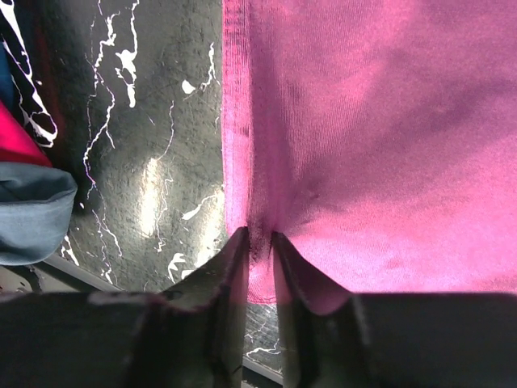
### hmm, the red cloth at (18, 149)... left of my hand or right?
left

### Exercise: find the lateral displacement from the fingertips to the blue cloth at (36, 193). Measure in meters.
left 0.134 m

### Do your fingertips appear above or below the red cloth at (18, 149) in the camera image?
below

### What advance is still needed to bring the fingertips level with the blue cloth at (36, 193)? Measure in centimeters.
4.3 cm

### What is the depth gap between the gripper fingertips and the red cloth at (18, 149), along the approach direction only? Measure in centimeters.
5.7 cm

